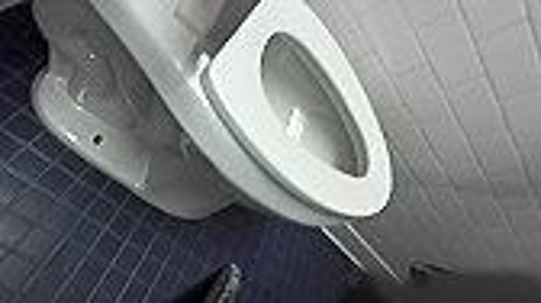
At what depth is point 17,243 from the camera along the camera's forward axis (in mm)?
525

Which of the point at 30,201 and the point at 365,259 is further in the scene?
the point at 365,259

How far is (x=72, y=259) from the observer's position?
0.571 metres

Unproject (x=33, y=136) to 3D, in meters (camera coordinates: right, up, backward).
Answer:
(-0.476, 0.046, -0.586)

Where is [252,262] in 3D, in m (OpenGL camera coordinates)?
(-0.041, -0.309, -0.862)

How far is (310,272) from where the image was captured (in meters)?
1.027

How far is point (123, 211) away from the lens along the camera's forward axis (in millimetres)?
661

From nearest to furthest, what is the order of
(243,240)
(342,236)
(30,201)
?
1. (30,201)
2. (243,240)
3. (342,236)

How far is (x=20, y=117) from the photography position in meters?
0.576

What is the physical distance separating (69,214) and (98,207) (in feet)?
0.177

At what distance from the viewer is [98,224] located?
0.619 m

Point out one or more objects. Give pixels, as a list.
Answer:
- bowl (310, 107)

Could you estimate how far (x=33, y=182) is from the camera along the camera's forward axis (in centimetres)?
56.8

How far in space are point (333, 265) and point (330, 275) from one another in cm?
4.3

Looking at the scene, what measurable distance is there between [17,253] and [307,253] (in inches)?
31.88

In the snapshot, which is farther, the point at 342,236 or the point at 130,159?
the point at 342,236

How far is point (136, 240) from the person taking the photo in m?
0.661

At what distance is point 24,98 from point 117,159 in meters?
0.213
